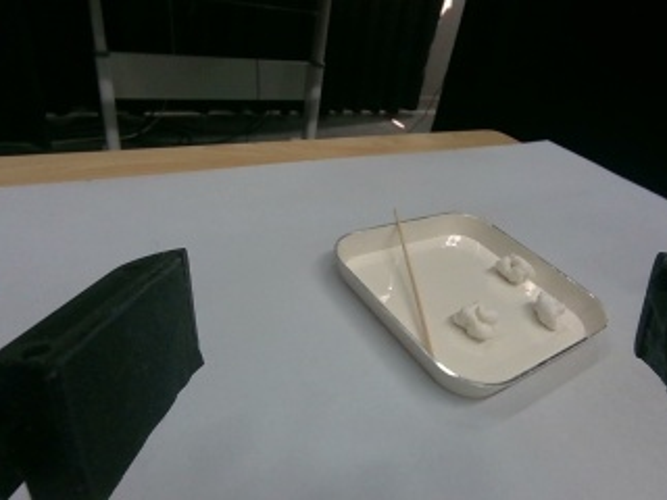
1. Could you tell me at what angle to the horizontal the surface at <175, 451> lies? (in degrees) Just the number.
0
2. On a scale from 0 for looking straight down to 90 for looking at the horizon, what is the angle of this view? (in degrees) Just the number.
56
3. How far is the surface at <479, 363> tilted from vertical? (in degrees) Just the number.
89
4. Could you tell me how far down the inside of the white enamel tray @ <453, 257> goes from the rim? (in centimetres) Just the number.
1.6
